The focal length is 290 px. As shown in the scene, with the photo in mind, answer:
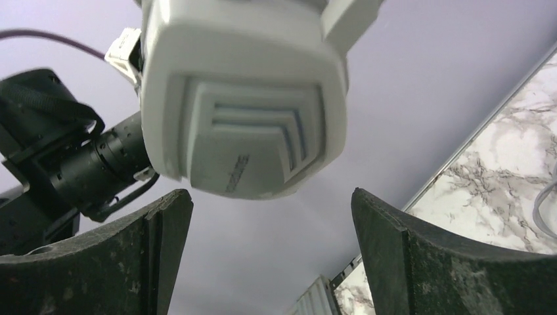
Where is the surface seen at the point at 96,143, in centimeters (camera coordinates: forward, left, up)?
(26.1, 16.9, 1.5)

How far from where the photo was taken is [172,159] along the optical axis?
0.363 ft

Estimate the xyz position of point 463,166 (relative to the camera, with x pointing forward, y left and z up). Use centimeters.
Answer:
(51.4, -33.3, -1.3)

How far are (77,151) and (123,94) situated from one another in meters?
0.274

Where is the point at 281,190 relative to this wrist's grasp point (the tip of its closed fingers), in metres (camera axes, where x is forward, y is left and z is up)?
(-0.017, -0.006, 0.004)

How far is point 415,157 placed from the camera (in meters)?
0.594

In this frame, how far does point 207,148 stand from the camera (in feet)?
0.345

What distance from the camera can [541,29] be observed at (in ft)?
1.764

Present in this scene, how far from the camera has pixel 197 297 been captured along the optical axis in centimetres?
66.8

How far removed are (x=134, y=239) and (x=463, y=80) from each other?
2.109 ft

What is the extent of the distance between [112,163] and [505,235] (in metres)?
0.489

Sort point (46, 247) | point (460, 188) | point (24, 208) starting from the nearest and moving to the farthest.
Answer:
point (46, 247) → point (24, 208) → point (460, 188)

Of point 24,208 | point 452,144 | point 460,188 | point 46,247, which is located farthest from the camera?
point 452,144

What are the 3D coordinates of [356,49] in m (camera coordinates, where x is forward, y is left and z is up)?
(0.524, -0.141, 0.203)

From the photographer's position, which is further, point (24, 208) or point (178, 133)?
point (24, 208)

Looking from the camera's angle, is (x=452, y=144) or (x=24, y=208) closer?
(x=24, y=208)

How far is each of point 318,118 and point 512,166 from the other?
480 millimetres

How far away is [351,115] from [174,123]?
1.639ft

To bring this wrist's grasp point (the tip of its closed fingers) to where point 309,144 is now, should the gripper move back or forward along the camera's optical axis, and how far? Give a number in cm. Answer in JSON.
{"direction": "back", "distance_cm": 3.9}

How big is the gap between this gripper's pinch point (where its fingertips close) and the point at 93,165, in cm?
19.7

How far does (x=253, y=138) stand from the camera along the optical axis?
10.3 centimetres

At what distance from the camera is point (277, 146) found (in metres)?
0.107

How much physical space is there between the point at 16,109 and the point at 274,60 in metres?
0.265

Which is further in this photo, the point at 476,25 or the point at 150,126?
the point at 476,25

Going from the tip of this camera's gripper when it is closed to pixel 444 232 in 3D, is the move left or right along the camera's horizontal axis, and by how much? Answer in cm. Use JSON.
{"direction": "right", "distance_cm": 5.6}

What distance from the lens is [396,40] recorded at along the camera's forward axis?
1.721 feet

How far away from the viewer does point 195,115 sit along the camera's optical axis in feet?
0.310
